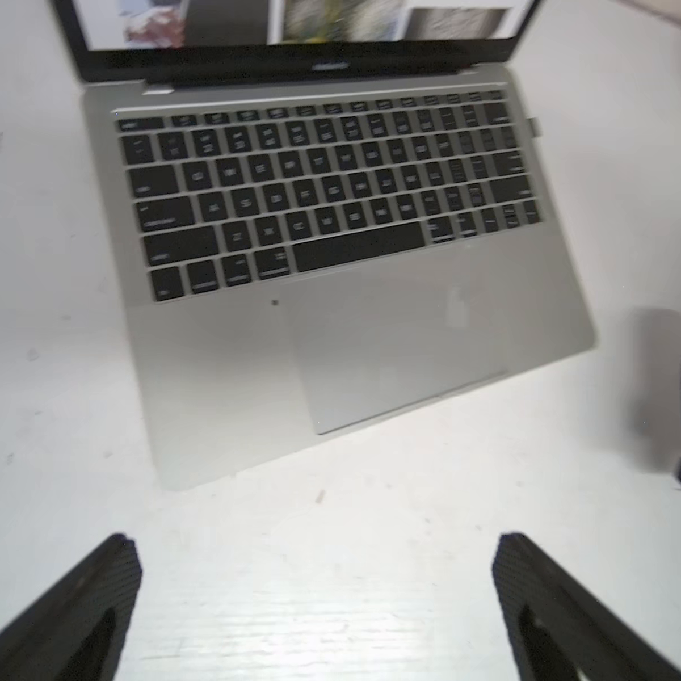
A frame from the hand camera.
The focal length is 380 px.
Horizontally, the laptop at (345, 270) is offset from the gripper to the right.
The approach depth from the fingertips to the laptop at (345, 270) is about 17.0 centimetres.
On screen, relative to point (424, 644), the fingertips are higher.
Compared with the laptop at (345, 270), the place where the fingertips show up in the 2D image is lower.
